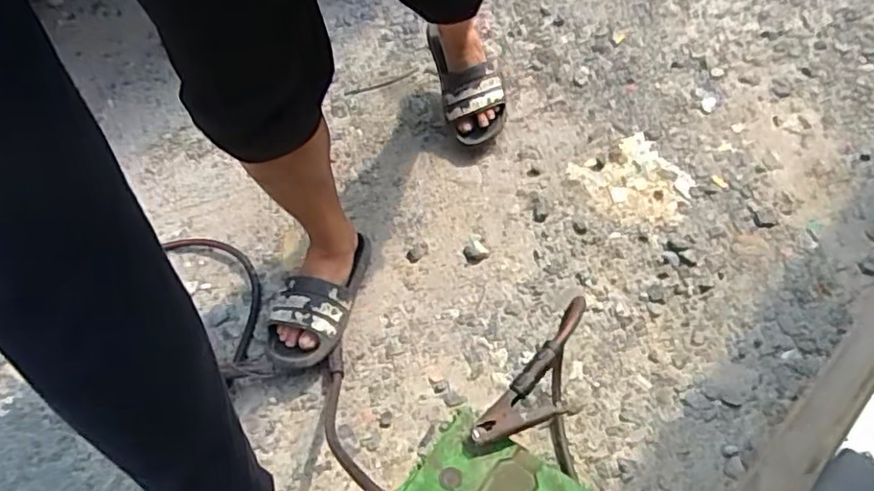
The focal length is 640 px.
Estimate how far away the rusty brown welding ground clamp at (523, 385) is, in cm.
70.2
